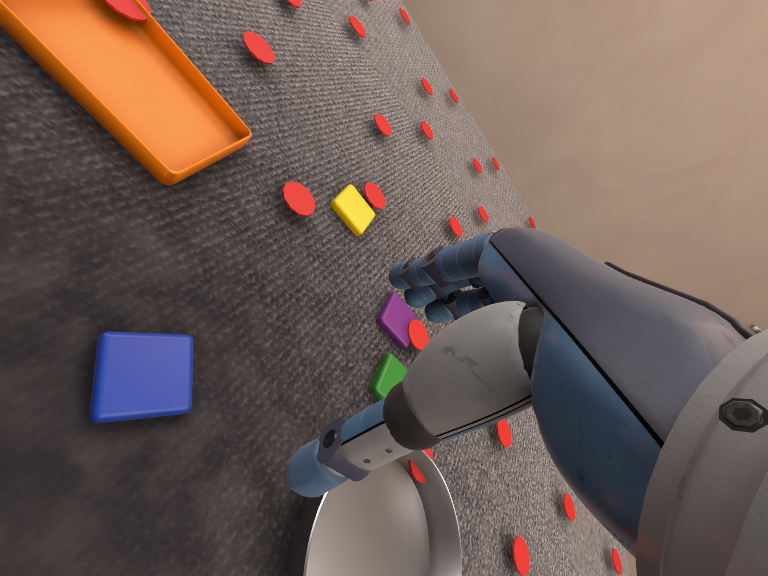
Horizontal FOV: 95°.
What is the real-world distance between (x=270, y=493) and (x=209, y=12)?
642mm

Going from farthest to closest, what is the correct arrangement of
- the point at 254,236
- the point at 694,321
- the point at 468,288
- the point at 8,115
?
the point at 468,288, the point at 254,236, the point at 8,115, the point at 694,321

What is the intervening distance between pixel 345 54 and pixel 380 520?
87.3 cm

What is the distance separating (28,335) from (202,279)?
13.9 cm

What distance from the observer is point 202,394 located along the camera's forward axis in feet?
1.093

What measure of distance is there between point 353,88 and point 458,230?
15.21 inches

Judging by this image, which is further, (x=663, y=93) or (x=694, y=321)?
(x=663, y=93)

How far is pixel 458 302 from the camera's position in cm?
17.7

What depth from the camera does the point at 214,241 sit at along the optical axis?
0.396m

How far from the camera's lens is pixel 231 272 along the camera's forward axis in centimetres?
39.8

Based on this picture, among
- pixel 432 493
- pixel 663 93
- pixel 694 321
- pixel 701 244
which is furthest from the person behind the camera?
pixel 701 244

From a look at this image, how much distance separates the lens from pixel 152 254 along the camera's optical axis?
0.344m

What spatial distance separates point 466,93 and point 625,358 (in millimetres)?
1716

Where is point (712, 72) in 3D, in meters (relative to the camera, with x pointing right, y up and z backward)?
(1.148, 0.753, -1.235)

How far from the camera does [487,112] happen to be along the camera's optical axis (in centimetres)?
153.5

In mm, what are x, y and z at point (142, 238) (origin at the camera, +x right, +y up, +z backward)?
(-234, 48, -342)

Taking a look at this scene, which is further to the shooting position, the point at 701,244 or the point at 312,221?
the point at 701,244

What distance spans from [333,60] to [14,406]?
0.752 metres

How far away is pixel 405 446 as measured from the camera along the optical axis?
3.66 inches

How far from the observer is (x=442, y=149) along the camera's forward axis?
3.321ft

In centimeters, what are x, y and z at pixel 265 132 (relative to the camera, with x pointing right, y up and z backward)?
(-17.2, 22.6, -51.4)

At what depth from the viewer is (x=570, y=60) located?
52.67 inches

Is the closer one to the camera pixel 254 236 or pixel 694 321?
pixel 694 321
